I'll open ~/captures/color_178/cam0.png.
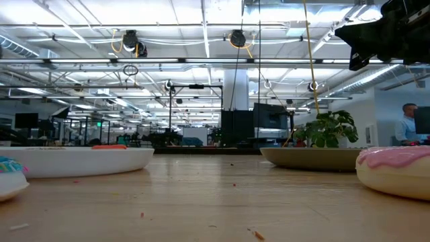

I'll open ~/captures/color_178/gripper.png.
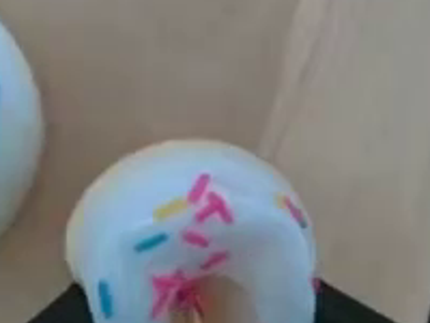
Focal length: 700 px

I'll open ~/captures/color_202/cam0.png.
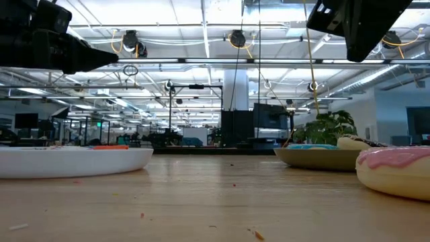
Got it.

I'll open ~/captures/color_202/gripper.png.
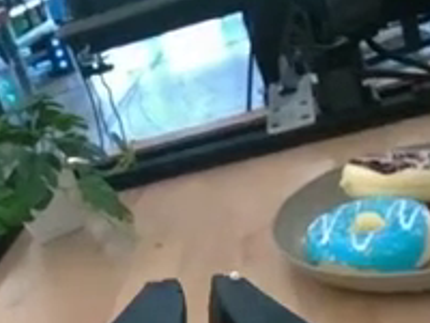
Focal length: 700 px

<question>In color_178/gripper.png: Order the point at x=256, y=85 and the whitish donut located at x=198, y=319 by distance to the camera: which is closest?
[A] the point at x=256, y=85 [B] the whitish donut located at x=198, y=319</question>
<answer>B</answer>
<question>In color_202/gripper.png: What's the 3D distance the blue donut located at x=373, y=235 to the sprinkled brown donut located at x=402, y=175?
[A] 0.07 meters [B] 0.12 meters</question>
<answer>A</answer>
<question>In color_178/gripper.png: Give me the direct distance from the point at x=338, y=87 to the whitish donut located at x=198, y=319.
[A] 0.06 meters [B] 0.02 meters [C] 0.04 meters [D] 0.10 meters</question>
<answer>A</answer>
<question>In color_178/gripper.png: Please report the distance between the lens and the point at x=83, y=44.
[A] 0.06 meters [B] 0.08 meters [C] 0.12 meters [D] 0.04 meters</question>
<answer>C</answer>
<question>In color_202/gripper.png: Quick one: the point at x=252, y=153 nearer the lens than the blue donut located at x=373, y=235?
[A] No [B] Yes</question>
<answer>A</answer>
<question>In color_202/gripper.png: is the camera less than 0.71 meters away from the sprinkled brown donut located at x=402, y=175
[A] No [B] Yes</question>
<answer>B</answer>
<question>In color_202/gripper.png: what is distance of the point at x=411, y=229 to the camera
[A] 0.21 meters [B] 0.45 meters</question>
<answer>B</answer>
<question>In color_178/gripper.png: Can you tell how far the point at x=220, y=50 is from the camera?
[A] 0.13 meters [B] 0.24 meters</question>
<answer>A</answer>
